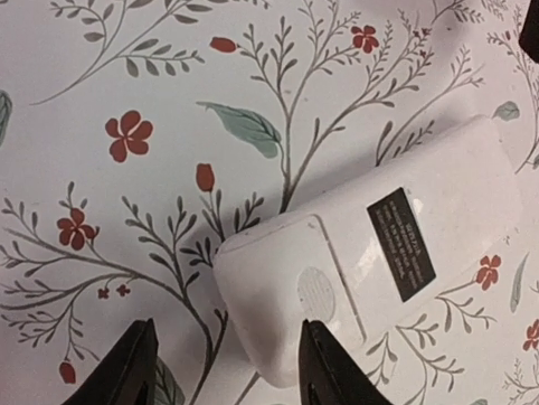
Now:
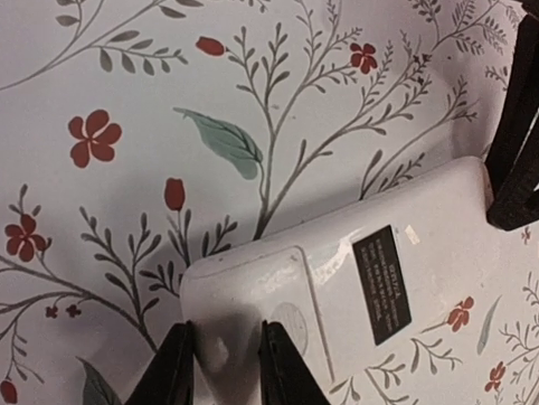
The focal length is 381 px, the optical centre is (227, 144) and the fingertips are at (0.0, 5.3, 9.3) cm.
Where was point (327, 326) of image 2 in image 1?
[351, 285]
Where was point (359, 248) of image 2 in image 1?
[374, 211]
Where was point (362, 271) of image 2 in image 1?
[380, 232]
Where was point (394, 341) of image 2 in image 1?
[421, 298]
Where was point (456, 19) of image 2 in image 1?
out of view
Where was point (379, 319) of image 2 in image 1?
[403, 276]
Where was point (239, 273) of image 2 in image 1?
[264, 244]
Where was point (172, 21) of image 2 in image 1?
[186, 27]
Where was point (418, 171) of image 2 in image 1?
[429, 138]
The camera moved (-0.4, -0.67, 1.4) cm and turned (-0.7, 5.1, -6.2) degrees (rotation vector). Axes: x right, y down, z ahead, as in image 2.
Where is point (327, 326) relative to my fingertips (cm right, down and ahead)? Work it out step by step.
Same point in image 1: (351, 285)
Lens distortion: too large to triangulate
Depth ≈ 10.0 cm
Right of the camera ≈ 2.9 cm
Down from the camera ≈ 5.3 cm
Offset = (right, down, depth) − fingertips = (2.9, 5.3, 10.0) − (0.0, 5.3, 9.3) = (2.9, 0.0, 0.7) cm
Between the fingers? maybe
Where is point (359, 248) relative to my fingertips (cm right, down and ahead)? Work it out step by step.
Same point in image 1: (374, 211)
Lens distortion: large, but it mostly cancels out here
With the camera's turn undone = (374, 211) rotated by (0.7, -5.1, 6.2) degrees = (329, 218)
Shift in x = 329 − 359 = -30 px
Pixels from centre = 329 − 227 = 102 px
Depth = (focal length × move right − pixels from centre × move ahead) ÷ shift = (381 × (-0.4) − 102 × 1.4) ÷ (-30) = (-152.4 − 142.8) ÷ (-30) = -295.2 ÷ (-30) = 9.8 cm
Right of the camera ≈ 3.7 cm
Down from the camera ≈ 2.9 cm
Offset = (right, down, depth) − fingertips = (3.7, 2.9, 9.8) − (0.0, 5.3, 9.3) = (3.7, -2.4, 0.5) cm
Between the fingers? no
